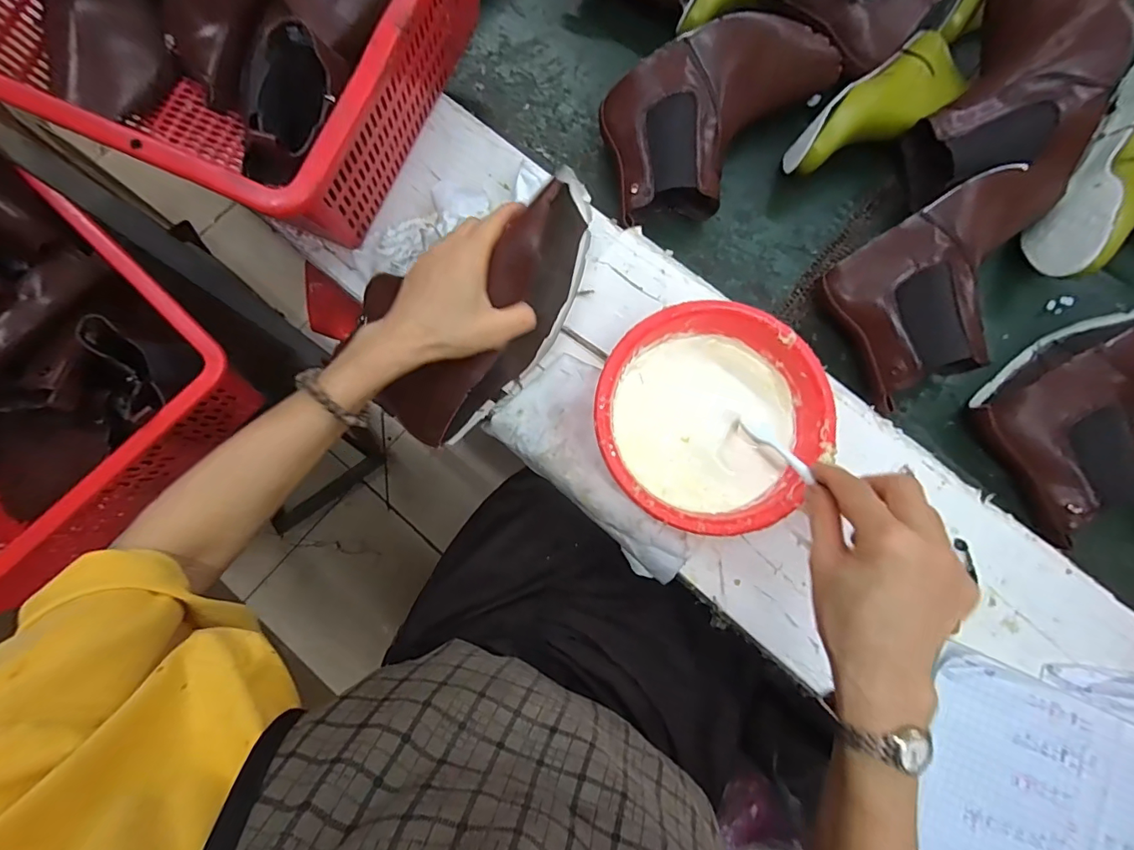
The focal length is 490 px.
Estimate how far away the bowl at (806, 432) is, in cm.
44.0
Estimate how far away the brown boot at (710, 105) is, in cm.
51.3
